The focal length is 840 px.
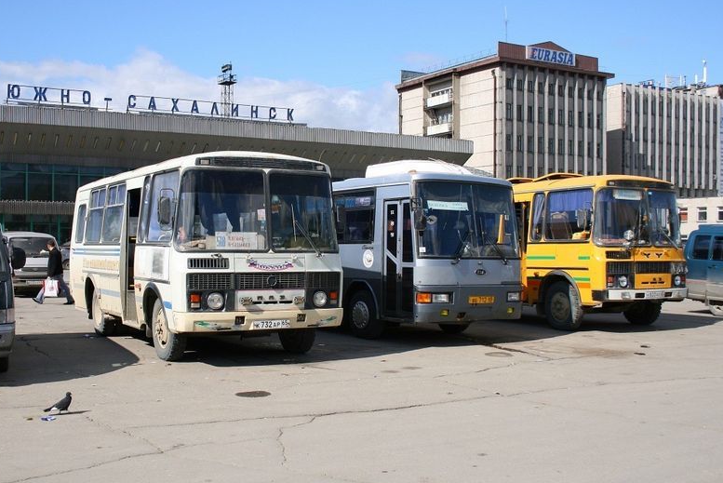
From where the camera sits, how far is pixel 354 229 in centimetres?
1612

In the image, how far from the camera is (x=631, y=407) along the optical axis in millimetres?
9163

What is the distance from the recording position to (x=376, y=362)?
41.7 feet

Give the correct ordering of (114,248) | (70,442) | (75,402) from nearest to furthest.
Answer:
(70,442) < (75,402) < (114,248)

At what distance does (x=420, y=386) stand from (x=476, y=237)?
4.57 meters

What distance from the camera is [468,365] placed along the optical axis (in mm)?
12415

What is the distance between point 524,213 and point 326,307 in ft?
24.4

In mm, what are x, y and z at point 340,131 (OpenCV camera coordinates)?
(-1473, -7559, 58076)

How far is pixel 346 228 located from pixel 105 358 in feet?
18.0

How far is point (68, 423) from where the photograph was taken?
27.2 ft

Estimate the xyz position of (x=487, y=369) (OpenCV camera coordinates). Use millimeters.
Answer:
(1778, 1818, 11955)

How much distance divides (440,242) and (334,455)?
7.60 metres

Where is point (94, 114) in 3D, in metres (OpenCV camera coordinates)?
(-15.60, -7.44, 49.21)

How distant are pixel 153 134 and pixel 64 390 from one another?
43.0 m

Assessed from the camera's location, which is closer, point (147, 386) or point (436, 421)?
point (436, 421)

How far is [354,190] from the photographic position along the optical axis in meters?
16.3

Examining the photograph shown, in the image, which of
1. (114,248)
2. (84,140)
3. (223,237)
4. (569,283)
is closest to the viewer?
(223,237)

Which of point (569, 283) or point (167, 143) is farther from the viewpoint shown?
point (167, 143)

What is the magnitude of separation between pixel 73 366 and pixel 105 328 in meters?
3.40

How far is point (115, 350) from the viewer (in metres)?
13.9

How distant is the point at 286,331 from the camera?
13.2 m

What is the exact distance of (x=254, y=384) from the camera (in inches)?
417

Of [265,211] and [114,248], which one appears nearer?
[265,211]
